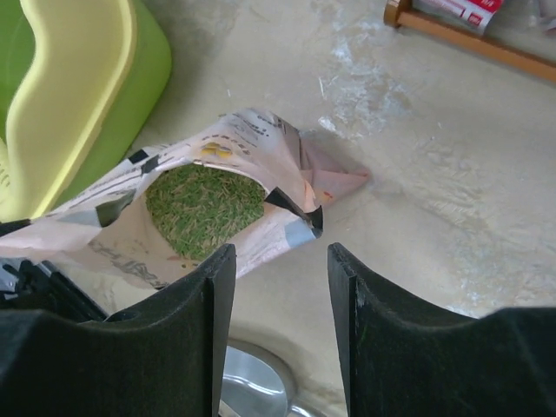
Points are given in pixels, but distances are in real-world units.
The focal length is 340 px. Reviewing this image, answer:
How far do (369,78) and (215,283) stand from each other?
0.297 m

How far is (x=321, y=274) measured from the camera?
373 millimetres

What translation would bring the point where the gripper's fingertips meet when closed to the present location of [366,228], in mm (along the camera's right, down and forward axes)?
(85, 0, 199)

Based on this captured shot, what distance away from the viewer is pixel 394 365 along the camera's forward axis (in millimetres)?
62

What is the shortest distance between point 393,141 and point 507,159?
0.099 m

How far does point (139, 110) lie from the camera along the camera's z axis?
1.383 ft

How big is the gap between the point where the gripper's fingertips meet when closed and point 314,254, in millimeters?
229

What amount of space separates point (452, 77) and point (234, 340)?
376 mm

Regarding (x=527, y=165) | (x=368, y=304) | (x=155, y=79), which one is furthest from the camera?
(x=155, y=79)

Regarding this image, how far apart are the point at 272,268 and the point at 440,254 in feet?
0.591

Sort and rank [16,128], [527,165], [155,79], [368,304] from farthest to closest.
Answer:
[155,79]
[16,128]
[527,165]
[368,304]

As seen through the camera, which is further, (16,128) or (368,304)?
(16,128)

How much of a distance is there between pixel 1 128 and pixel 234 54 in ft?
1.272

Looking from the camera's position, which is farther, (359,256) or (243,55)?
(243,55)

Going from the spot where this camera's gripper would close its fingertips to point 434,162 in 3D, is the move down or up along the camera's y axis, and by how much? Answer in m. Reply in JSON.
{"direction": "up", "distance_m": 0.063}

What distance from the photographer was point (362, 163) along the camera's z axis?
0.345 meters

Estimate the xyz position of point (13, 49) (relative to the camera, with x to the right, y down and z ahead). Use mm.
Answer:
(-407, -246, 509)

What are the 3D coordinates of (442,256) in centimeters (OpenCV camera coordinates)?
(15.0, 4.1, 32.0)

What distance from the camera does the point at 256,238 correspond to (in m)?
0.197

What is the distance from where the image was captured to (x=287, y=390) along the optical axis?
1.300 feet

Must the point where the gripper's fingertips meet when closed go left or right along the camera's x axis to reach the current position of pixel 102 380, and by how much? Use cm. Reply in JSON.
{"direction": "left", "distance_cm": 2.4}

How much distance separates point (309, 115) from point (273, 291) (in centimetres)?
20.2

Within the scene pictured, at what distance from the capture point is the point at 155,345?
0.058m

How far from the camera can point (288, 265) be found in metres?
0.388

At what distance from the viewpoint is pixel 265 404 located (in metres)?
0.415

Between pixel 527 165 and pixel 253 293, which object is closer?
pixel 527 165

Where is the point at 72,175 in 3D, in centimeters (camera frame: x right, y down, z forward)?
(-25.5, -4.5, 40.8)
